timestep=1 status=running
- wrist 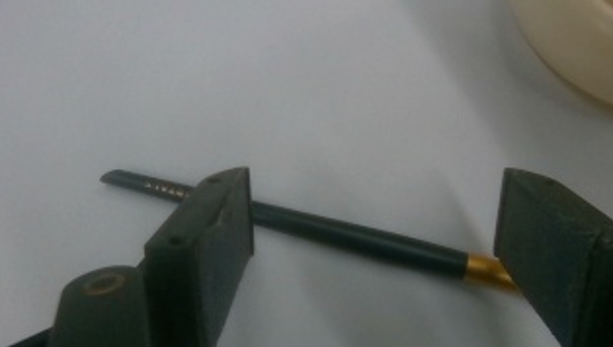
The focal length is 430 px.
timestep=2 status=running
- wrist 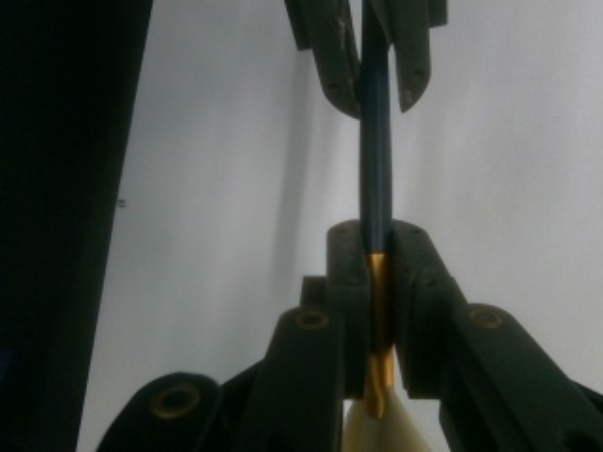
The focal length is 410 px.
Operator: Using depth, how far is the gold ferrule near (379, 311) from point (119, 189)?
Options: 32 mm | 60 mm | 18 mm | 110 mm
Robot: 110 mm
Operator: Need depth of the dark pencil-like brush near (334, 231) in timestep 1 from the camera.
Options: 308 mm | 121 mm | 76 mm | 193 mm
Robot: 121 mm
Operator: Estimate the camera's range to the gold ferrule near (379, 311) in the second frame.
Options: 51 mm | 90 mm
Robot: 90 mm
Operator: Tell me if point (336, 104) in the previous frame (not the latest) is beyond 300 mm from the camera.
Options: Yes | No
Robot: No
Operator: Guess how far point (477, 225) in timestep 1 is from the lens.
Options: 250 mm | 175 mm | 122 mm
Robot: 122 mm
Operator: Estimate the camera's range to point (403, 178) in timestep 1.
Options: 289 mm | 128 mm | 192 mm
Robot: 128 mm
